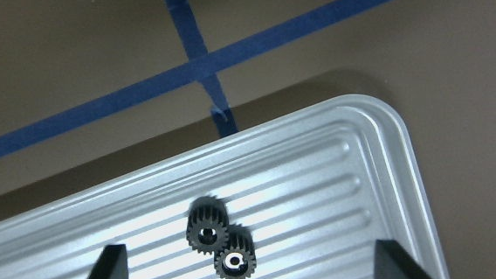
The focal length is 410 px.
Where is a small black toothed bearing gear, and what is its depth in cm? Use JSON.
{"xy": [235, 261], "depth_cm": 20.6}
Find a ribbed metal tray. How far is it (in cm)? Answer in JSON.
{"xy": [322, 179], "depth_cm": 20.7}
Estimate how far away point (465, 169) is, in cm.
20.9
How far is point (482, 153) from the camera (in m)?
0.21
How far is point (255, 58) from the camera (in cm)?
19.5
